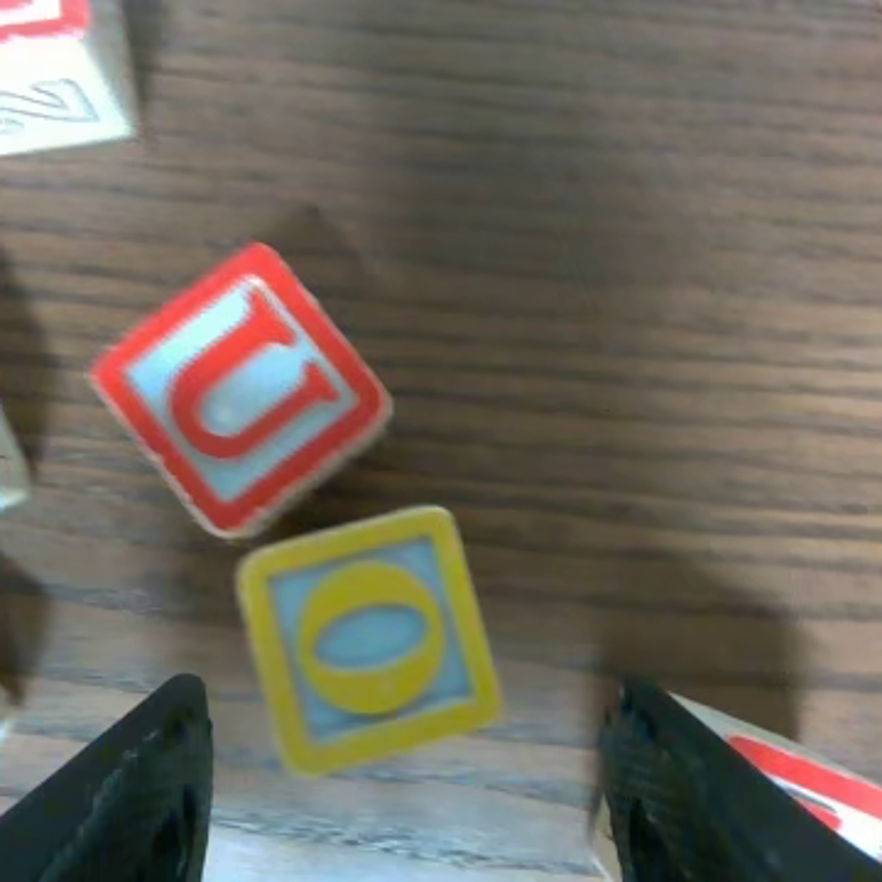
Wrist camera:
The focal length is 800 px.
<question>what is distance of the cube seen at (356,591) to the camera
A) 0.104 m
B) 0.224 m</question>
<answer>A</answer>
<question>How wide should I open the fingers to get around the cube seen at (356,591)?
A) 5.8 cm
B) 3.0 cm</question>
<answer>B</answer>
